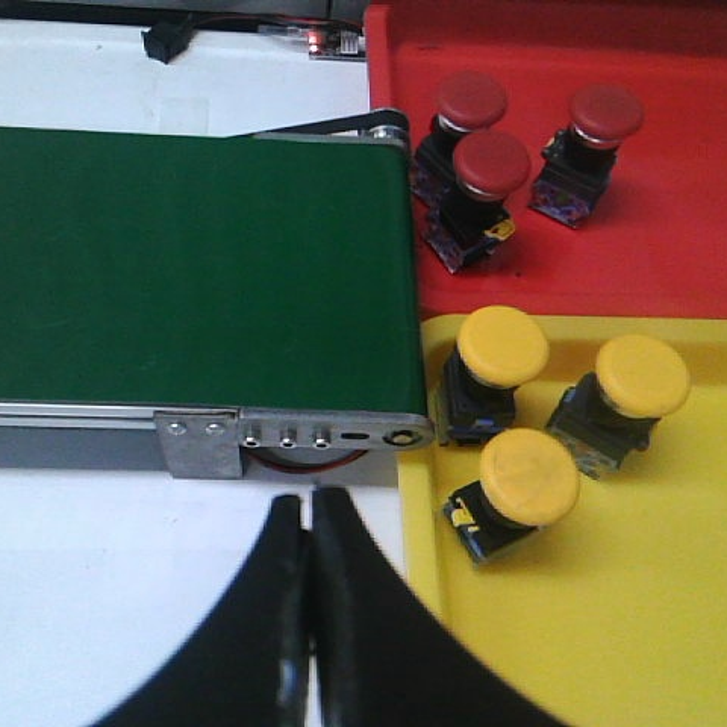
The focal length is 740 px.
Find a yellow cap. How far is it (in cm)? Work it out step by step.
Position in the image: (644, 377)
Endpoints: (597, 376), (689, 376)
Apparent span = 689 - 597 = 92 px
Actual span ≈ 3.7 cm
Depth = focal length · actual span / apparent span = 740 · 3.7 / 92 = 29.8 cm
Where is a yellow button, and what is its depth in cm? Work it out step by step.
Position in the image: (529, 473)
Endpoints: (480, 477), (577, 477)
Apparent span = 577 - 480 = 97 px
Actual span ≈ 3.6 cm
Depth = focal length · actual span / apparent span = 740 · 3.6 / 97 = 27.5 cm
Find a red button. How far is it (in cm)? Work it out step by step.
Position in the image: (471, 99)
Endpoints: (438, 101), (506, 101)
Apparent span = 506 - 438 = 68 px
Actual span ≈ 3.5 cm
Depth = focal length · actual span / apparent span = 740 · 3.5 / 68 = 38.1 cm
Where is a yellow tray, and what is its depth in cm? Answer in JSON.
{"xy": [644, 612], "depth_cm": 33.1}
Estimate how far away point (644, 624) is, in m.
0.328
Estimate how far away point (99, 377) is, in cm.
30.2
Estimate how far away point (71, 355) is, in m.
0.306
